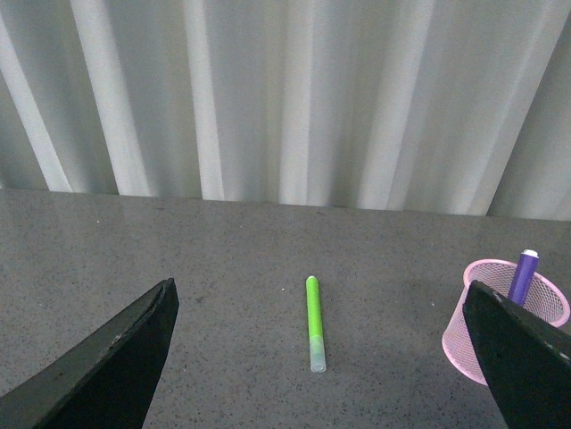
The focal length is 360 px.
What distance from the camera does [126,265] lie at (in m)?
0.497

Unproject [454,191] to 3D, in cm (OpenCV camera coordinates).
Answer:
(31.1, -5.1, 65.4)

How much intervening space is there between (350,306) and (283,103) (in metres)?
0.334

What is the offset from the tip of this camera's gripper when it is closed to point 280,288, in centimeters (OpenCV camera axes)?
(-1.6, 6.9, 37.0)

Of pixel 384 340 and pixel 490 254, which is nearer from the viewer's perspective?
pixel 384 340

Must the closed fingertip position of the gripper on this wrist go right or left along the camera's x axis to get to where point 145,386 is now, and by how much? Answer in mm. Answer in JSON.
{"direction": "left", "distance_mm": 42}

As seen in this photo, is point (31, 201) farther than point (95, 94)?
Yes

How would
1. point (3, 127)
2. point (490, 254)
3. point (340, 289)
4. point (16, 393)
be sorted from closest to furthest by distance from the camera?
point (16, 393) < point (340, 289) < point (490, 254) < point (3, 127)

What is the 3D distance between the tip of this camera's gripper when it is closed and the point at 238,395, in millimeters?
289

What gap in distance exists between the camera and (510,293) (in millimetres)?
360

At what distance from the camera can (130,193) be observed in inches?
26.16

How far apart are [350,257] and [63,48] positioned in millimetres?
557

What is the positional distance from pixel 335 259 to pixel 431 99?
0.298 metres

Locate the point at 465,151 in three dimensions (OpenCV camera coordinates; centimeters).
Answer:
(30.9, -11.7, 61.0)

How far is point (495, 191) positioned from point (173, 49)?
632 millimetres

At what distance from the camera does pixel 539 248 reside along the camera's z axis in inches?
22.60

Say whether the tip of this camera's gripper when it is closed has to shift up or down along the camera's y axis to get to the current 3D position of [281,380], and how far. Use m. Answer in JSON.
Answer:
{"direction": "down", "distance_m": 0.141}

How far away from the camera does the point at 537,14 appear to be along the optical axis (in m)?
0.472

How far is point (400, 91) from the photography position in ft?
1.749

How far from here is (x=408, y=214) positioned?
65.1 centimetres

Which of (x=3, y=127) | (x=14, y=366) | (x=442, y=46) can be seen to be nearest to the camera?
(x=14, y=366)

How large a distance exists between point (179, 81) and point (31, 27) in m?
0.217

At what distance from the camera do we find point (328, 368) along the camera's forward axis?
37.2 centimetres

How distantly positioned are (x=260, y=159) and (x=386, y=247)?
10.85 inches

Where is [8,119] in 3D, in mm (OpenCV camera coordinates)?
(-486, -175, 618)

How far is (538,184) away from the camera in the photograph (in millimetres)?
641
